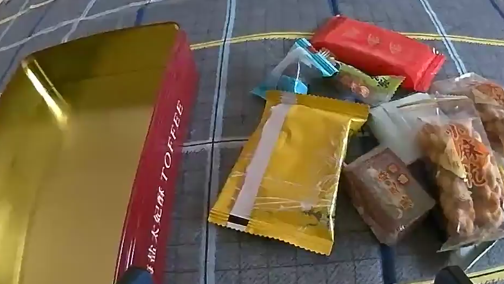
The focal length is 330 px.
> If you set the small brown packet located at column 384, row 191 next to the yellow packet located at column 279, row 191 on a table, which would be smaller?
small brown packet
> Using the yellow packet located at column 279, row 191 as the anchor, which vertical direction in the image is the red packet located at column 378, row 52? Answer up or down.
up
> Relative to where the red packet located at column 378, row 52 is in the frame, is the small brown packet located at column 384, row 191 up or down?
down
> Keeping the red packet located at column 378, row 52 where it is, which way must the yellow packet located at column 279, row 191 be moved to reach it, right or left?
right
> which direction does the yellow packet located at column 279, row 191 need to be dragged to reach the small brown packet located at column 384, row 191, right or left?
right
